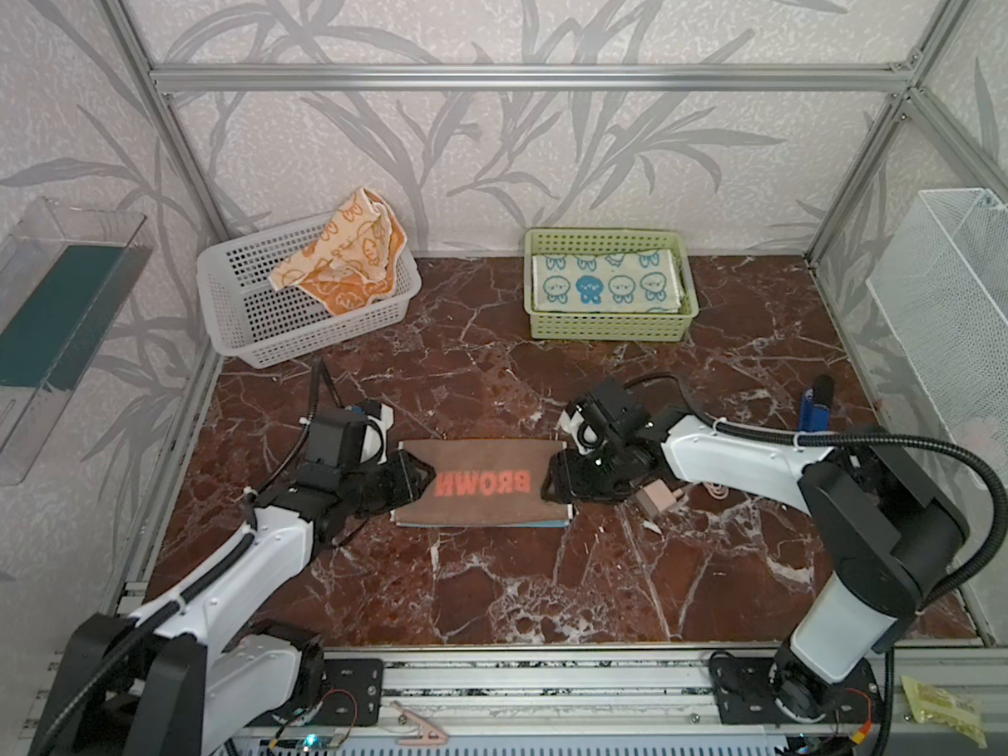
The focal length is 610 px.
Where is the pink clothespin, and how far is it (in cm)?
(434, 737), 72.0 cm
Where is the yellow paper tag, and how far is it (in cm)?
(929, 705), 73.5 cm
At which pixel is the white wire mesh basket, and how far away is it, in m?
(1003, 383), 0.807 m
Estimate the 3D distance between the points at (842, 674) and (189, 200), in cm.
119.6
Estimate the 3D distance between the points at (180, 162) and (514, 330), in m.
0.656
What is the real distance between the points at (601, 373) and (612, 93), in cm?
47.6
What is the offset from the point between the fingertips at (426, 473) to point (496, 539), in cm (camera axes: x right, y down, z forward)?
10.1, 9.7, 0.7
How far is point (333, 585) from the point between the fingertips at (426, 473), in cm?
19.4
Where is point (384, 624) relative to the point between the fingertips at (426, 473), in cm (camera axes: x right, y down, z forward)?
-4.8, 18.3, -6.4
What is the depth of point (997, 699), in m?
0.754
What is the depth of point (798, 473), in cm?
51.6
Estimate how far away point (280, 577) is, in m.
0.580
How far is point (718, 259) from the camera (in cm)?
125.8
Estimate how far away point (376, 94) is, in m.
1.023
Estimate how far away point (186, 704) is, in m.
0.414
